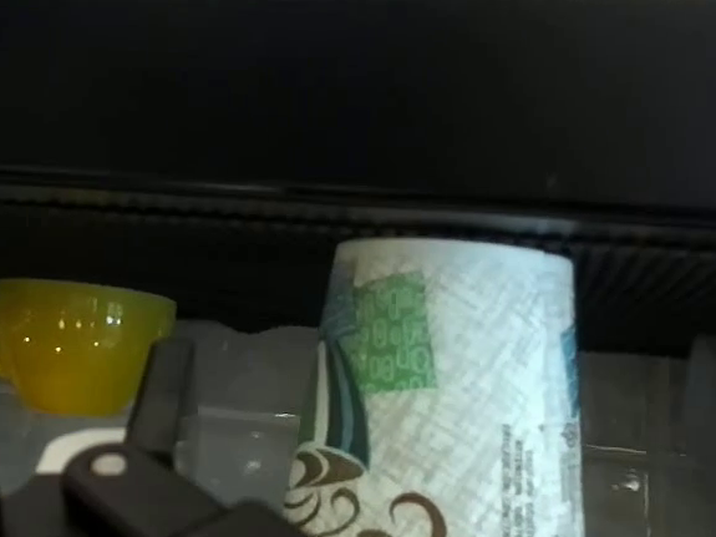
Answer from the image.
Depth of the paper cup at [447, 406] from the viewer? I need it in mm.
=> about 207 mm
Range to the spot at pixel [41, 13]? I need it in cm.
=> about 21.2 cm
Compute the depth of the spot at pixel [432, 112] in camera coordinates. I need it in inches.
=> about 7.9 in
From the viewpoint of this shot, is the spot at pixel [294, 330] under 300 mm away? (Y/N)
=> N
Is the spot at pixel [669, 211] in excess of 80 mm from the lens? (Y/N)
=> Y
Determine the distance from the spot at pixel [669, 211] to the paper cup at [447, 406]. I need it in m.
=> about 0.062 m
